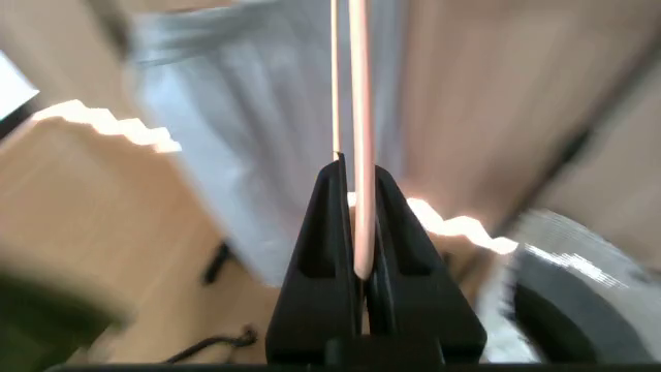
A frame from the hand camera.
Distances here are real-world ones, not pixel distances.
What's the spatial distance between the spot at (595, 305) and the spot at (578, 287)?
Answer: ~4.3 cm
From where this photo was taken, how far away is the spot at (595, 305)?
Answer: ~71.3 cm
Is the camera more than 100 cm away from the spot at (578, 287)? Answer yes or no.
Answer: no
